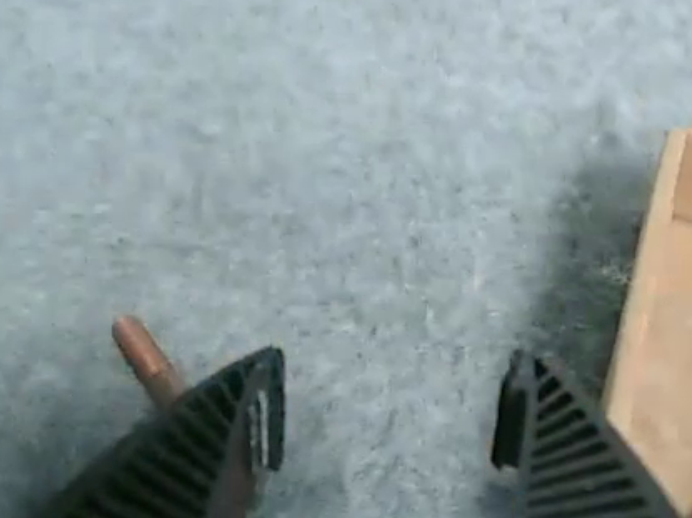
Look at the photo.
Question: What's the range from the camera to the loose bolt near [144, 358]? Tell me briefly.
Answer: Roughly 23.5 centimeters from the viewpoint.

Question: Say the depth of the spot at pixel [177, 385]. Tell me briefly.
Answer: 23.0 centimeters.

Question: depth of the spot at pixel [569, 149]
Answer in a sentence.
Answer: It's 29.2 centimeters away.

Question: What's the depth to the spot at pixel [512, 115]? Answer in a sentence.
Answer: The camera is 30.6 centimeters from the spot at pixel [512, 115].

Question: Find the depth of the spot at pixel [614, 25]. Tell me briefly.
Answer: About 34.2 centimeters from the camera.

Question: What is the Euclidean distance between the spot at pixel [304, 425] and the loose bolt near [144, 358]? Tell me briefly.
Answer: About 5.5 centimeters.

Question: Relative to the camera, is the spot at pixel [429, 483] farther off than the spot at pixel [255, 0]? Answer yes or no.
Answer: No

